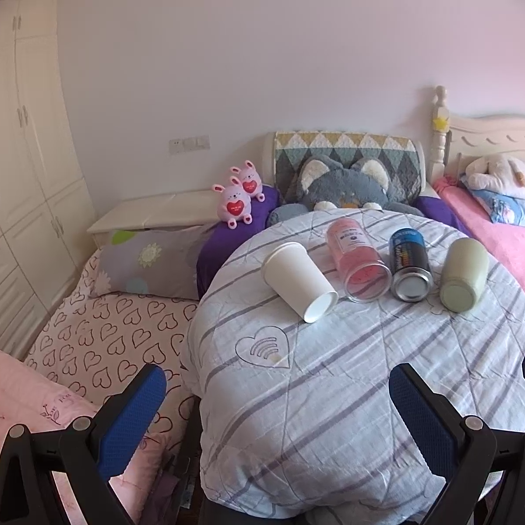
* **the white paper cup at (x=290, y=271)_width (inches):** 2.3
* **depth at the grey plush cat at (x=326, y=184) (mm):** 997
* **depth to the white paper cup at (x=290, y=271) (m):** 0.335
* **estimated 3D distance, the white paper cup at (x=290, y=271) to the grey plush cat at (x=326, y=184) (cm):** 78.8
